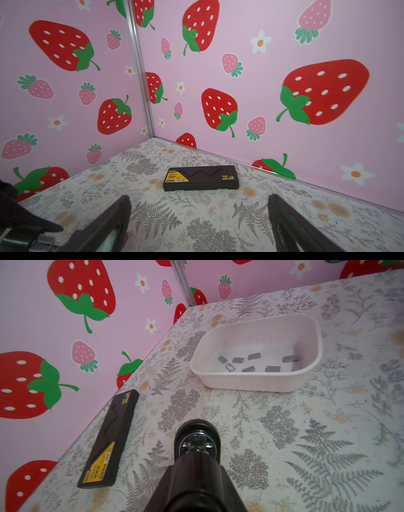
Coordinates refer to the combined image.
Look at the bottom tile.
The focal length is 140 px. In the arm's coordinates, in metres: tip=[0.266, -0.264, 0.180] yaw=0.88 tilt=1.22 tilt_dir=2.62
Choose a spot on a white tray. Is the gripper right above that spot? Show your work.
White tray: pixel (251, 384)
Spot straight below the gripper: (194, 473)
Error right in the image ≈ 0.063 m
Error up in the image ≈ 0.169 m
Image right, in the arm's axes = (cos(yaw), sin(yaw)) = (cos(0.88), sin(0.88)) = (0.637, 0.771)
Image up, in the arm's axes = (-sin(yaw), cos(yaw)) = (-0.771, 0.637)
Move = error right × image right + error up × image up = 0.063 × (0.637, 0.771) + 0.169 × (-0.771, 0.637) = (-0.090, 0.156) m
New position = tip + move = (0.266, -0.264) + (-0.090, 0.156) = (0.176, -0.108) m
Length of the move = √((-0.090)² + 0.156²) = 0.180 m
Lined up (within 0.02 m)? 0.180 ≥ 0.02, so no
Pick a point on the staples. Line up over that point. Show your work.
Staples: pixel (254, 356)
Spot straight below the gripper: (194, 473)
Error right in the image ≈ 0.092 m
Error up in the image ≈ 0.267 m
Image right, in the arm's axes = (cos(yaw), sin(yaw)) = (cos(0.88), sin(0.88)) = (0.637, 0.771)
Image up, in the arm's axes = (-sin(yaw), cos(yaw)) = (-0.771, 0.637)
Move = error right × image right + error up × image up = 0.092 × (0.637, 0.771) + 0.267 × (-0.771, 0.637) = (-0.147, 0.241) m
New position = tip + move = (0.266, -0.264) + (-0.147, 0.241) = (0.119, -0.023) m
Length of the move = √((-0.147)² + 0.241²) = 0.282 m
Lined up before the move (within 0.02 m)? 0.282 ≥ 0.02, so no
